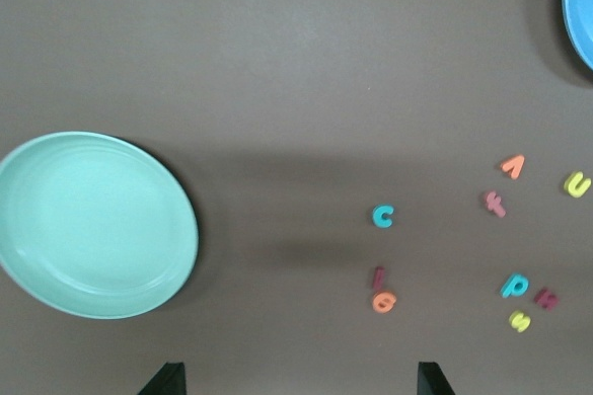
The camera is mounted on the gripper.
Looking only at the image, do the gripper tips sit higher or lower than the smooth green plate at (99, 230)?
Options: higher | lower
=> lower
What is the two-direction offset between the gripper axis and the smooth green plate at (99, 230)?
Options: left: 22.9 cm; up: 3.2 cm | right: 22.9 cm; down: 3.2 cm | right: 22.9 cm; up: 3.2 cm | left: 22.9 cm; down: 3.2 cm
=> left: 22.9 cm; up: 3.2 cm
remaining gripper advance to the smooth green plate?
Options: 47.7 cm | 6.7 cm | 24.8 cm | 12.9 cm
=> 24.8 cm
